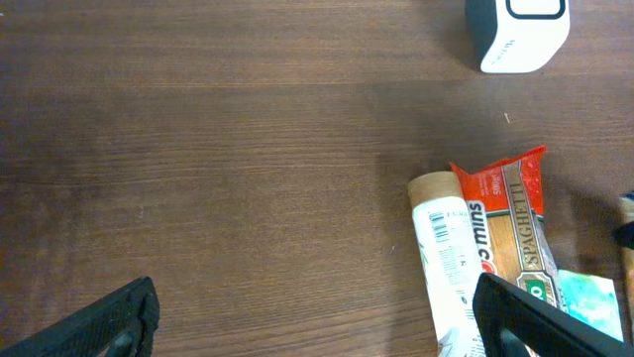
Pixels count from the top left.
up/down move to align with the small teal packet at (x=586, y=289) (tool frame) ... 0.142 metres down
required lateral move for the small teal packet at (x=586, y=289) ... right
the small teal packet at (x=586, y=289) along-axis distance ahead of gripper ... 0.143 metres
